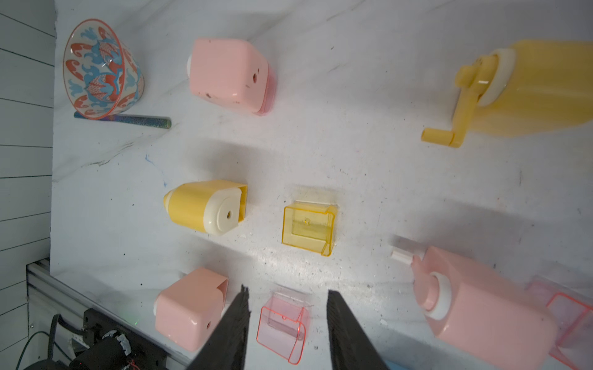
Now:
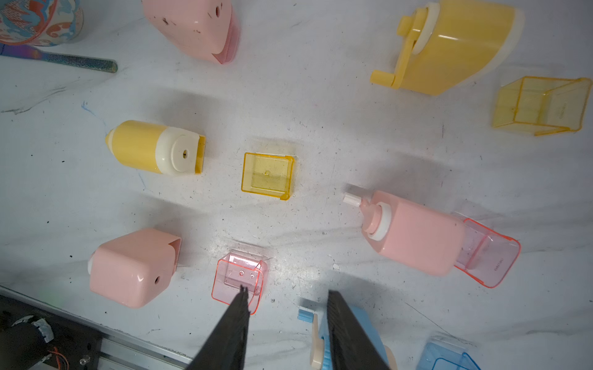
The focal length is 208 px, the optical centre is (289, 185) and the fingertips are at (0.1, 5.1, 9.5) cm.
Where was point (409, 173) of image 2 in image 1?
[473, 226]
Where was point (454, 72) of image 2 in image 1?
[539, 124]
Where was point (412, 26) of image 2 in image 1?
[477, 77]
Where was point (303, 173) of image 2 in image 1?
[345, 222]
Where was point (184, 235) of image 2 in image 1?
[230, 275]
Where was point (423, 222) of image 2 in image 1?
[496, 311]
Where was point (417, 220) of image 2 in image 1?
[488, 308]
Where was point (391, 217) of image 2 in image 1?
[452, 298]
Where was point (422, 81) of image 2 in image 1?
[490, 128]
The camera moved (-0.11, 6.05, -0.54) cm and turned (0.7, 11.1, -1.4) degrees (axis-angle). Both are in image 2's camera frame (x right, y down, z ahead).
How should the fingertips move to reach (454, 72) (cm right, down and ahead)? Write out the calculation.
In image 1: (539, 124)
Lens distortion: small
Corrected for the turn = (539, 124) rotated by (-0.7, -11.1, 1.4) degrees = (459, 142)
Disparity in y = 142 − 72 = 70 px
Pixels from centre = 142 − 185 = -43 px
Depth = (focal length × move down − pixels from centre × move ahead) ÷ disparity = (208 × 6.05 − (-43) × (-0.54)) ÷ 70 = (1258.4 − 23.22) ÷ 70 = 1235.18 ÷ 70 = 17.6 cm
Right of the camera ≈ 14.0 cm
Down from the camera ≈ -8.9 cm
From the fingertips = (right, down, depth) − fingertips = (14.0, -8.9, 17.6) − (0.1, 5.1, 9.5) = (13.9, -14.0, 8.1) cm
Between the fingers? no
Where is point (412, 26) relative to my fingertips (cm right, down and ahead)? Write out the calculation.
In image 1: (477, 77)
Lens distortion: small
Corrected for the turn = (477, 77) rotated by (-0.7, -11.1, 1.4) degrees = (415, 98)
Disparity in y = 98 − 26 = 72 px
Pixels from centre = 98 − 185 = -87 px
Depth = (focal length × move down − pixels from centre × move ahead) ÷ disparity = (208 × 6.05 − (-87) × (-0.54)) ÷ 72 = (1258.4 − 46.98) ÷ 72 = 1211.42 ÷ 72 = 16.8 cm
Right of the camera ≈ 10.0 cm
Down from the camera ≈ -12.0 cm
From the fingertips = (right, down, depth) − fingertips = (10.0, -12.0, 16.8) − (0.1, 5.1, 9.5) = (9.9, -17.1, 7.3) cm
Between the fingers? no
